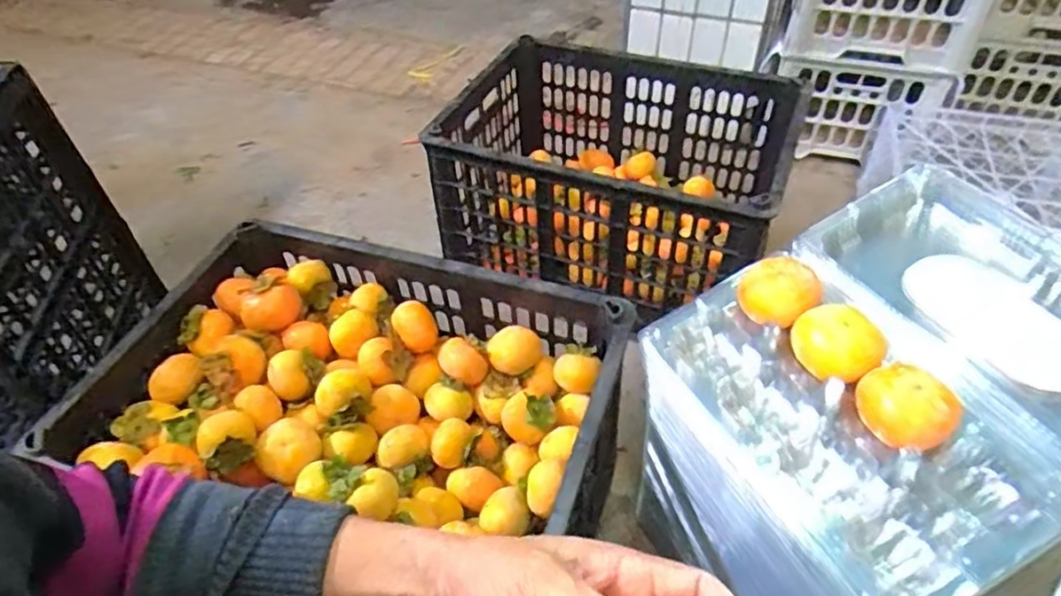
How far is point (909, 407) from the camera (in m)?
0.400
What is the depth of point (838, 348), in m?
0.438
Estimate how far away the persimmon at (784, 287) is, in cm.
49.7
